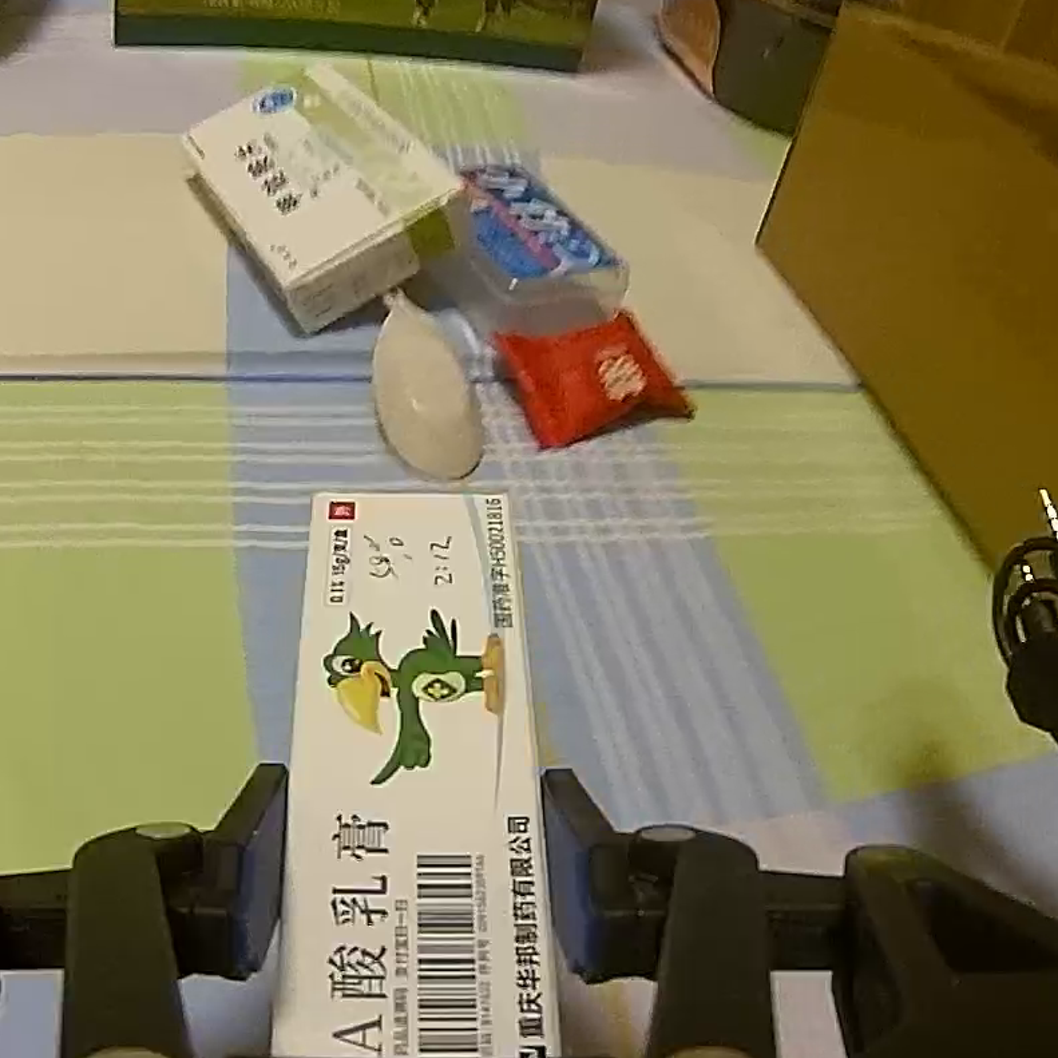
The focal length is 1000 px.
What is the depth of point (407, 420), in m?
0.298
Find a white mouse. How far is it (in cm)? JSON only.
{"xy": [427, 400], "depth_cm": 29.8}
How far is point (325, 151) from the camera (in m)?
0.342
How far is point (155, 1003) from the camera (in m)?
0.069
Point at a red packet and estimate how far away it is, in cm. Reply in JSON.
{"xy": [594, 380], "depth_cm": 31.9}
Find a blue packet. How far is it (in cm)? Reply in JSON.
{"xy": [541, 233], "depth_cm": 34.3}
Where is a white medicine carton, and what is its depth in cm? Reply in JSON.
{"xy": [327, 199], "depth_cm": 32.8}
